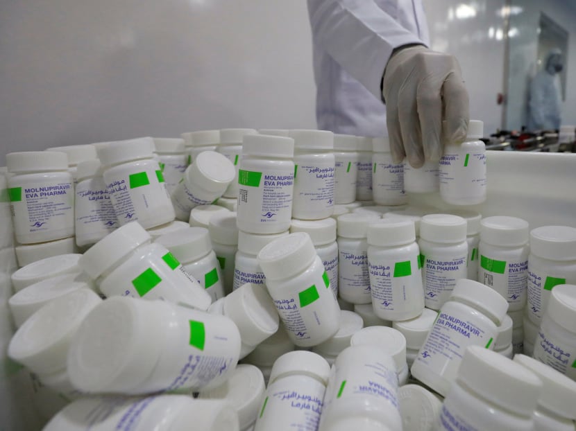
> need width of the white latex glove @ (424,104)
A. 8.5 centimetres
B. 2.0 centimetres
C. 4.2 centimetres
A
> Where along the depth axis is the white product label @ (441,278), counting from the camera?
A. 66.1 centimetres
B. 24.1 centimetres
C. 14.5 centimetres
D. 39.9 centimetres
D
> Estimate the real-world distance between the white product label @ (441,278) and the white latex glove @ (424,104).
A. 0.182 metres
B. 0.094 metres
A
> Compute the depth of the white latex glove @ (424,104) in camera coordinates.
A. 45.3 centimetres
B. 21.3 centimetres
A
